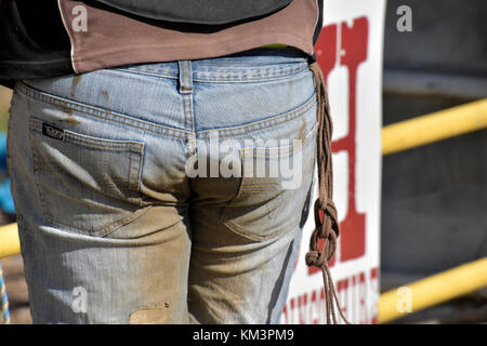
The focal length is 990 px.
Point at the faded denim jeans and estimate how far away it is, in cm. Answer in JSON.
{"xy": [163, 189], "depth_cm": 123.1}
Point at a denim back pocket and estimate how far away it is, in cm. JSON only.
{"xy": [86, 178], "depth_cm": 121.0}
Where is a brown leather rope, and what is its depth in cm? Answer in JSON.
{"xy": [325, 201], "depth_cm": 141.2}
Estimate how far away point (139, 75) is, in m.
1.18
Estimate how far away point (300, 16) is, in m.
1.26
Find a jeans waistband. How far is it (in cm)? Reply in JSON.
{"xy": [229, 67], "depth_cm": 120.6}
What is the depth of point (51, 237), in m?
1.26
